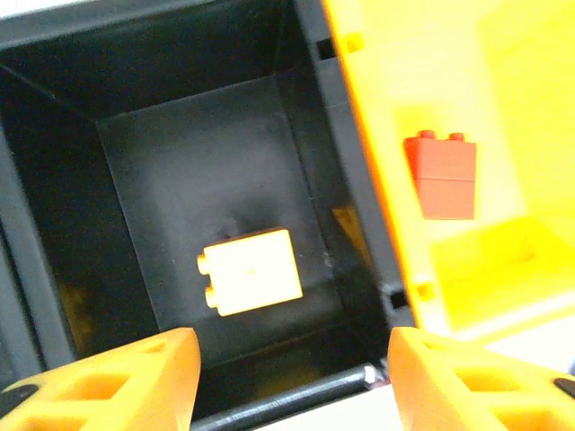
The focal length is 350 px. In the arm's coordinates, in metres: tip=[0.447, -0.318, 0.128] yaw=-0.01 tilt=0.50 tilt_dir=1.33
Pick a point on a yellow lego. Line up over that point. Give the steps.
Yellow lego: pixel (249, 271)
Going straight down, the gripper lands at: (275, 298)
Gap right in the picture ≈ -0.011 m
Gap up in the picture ≈ 0.012 m
Picture right, in the arm's axes = (cos(yaw), sin(yaw)) = (cos(-0.01), sin(-0.01)) = (1.000, -0.010)
Picture up, in the arm's axes = (-sin(yaw), cos(yaw)) = (0.010, 1.000)
Move = gap right × picture right + gap up × picture up = -0.011 × (1.000, -0.010) + 0.012 × (0.010, 1.000) = (-0.011, 0.012) m
Goal = tip + move = (0.447, -0.318) + (-0.011, 0.012) = (0.436, -0.306) m
Length of the move = √((-0.011)² + 0.012²) = 0.016 m
Lined up before moving (within 0.02 m)? 0.016 < 0.02, so yes
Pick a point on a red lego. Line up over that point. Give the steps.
Red lego: pixel (441, 177)
Going straight down, the gripper lands at: (275, 298)
Gap right in the picture ≈ 0.080 m
Gap up in the picture ≈ 0.055 m
Picture right, in the arm's axes = (cos(yaw), sin(yaw)) = (cos(-0.01), sin(-0.01)) = (1.000, -0.010)
Picture up, in the arm's axes = (-sin(yaw), cos(yaw)) = (0.010, 1.000)
Move = gap right × picture right + gap up × picture up = 0.080 × (1.000, -0.010) + 0.055 × (0.010, 1.000) = (0.081, 0.054) m
Goal = tip + move = (0.447, -0.318) + (0.081, 0.054) = (0.528, -0.264) m
Length of the move = √(0.081² + 0.054²) = 0.097 m
Lined up before moving (within 0.02 m)? 0.097 ≥ 0.02, so no
